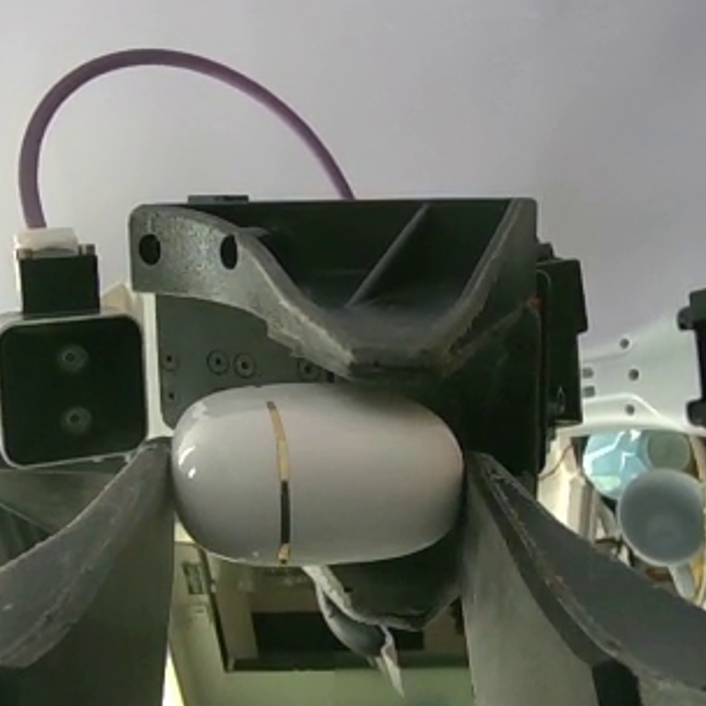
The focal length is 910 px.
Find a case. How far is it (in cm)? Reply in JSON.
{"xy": [319, 474], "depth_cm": 13.3}
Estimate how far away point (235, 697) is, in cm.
481.0
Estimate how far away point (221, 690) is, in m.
4.808
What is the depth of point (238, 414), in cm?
13.8
